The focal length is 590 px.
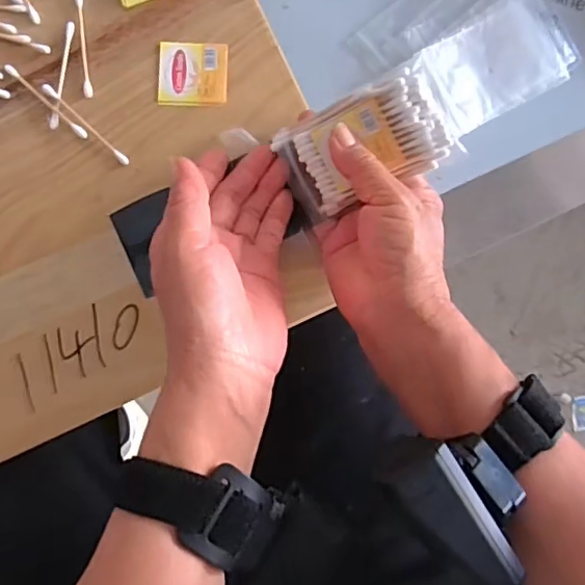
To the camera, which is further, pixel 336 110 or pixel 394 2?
pixel 394 2

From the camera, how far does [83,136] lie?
367 millimetres

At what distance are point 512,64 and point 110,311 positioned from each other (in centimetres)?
33.5

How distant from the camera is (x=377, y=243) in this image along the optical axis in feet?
0.996

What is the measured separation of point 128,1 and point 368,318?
0.841 feet

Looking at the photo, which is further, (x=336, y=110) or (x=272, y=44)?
(x=272, y=44)

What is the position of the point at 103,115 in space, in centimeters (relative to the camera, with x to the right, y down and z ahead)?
(-12.2, -11.5, 36.9)

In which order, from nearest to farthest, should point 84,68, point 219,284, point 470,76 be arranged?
point 219,284 → point 84,68 → point 470,76

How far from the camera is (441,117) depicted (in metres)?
0.315

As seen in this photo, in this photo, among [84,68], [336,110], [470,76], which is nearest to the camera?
[336,110]

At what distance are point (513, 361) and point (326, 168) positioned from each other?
676mm

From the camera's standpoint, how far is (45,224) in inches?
14.62

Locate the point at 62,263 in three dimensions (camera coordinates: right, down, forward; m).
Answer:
(-0.146, -0.020, 0.372)

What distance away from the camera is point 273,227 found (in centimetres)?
35.3

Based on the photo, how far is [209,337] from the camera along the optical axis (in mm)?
268

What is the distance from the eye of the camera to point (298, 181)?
13.76 inches

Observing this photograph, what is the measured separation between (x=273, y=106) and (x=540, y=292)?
65.6cm

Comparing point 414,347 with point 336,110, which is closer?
point 414,347

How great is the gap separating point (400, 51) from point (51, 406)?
0.344 metres

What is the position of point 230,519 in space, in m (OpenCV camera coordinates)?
(-0.026, 0.093, 0.257)

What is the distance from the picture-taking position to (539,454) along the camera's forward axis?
27.2cm

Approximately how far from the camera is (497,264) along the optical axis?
88.0 cm

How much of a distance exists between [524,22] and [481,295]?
1.727 feet
